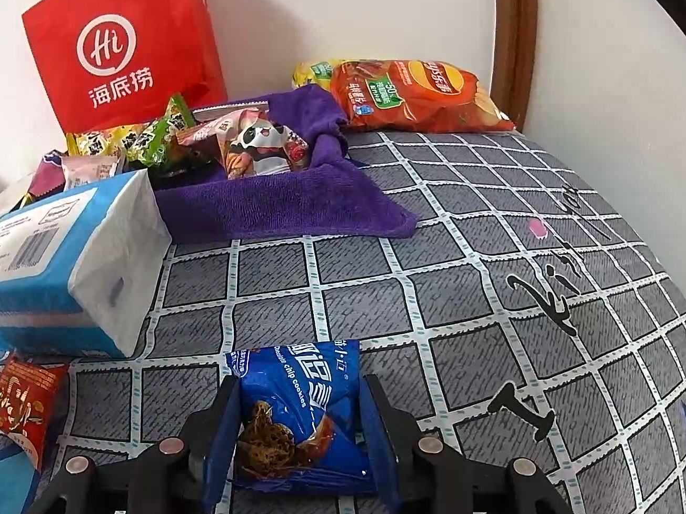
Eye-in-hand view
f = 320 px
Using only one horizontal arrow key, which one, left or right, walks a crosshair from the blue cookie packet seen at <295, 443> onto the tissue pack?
Left.
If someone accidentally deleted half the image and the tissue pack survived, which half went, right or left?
Right.
